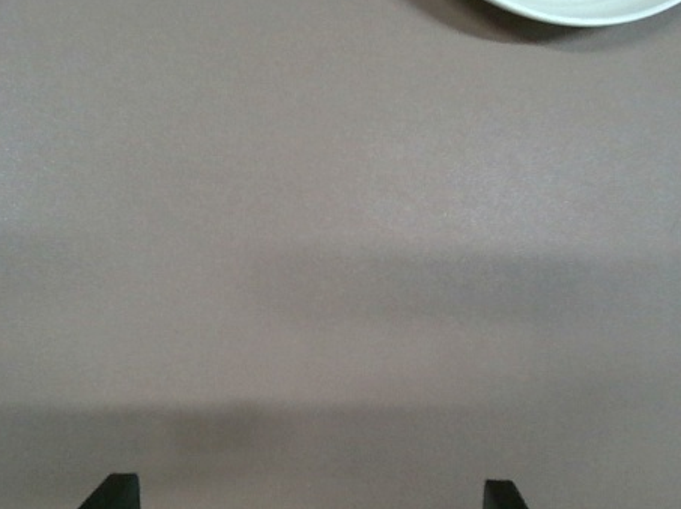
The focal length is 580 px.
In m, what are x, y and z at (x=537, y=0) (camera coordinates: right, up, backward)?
(0.082, 0.105, -0.245)

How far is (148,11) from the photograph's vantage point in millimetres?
227

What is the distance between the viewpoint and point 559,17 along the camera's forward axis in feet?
0.77

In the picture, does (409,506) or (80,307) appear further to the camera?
(409,506)

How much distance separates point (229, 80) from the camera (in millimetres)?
234

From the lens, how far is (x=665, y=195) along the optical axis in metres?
0.28

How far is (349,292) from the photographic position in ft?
0.81

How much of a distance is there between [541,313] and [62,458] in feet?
0.70

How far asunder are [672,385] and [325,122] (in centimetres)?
21.2

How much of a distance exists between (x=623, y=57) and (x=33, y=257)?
0.27 metres

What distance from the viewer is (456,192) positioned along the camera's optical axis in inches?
10.05

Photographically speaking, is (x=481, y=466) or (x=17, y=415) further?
(x=481, y=466)

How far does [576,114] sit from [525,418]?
0.464ft

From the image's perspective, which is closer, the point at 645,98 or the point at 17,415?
the point at 17,415

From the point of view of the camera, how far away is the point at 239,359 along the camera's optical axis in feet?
0.79

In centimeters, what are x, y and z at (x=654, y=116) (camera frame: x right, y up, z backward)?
(14.7, 6.5, -27.3)

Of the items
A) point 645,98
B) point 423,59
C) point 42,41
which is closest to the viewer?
point 42,41

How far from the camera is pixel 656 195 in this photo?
0.903 ft

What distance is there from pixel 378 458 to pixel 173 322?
0.351 ft

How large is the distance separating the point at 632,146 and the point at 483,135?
0.07m

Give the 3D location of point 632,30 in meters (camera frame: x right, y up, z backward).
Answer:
(0.133, 0.102, -0.269)

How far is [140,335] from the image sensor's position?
23.1 centimetres

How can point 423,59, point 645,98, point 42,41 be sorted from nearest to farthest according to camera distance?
point 42,41 < point 423,59 < point 645,98
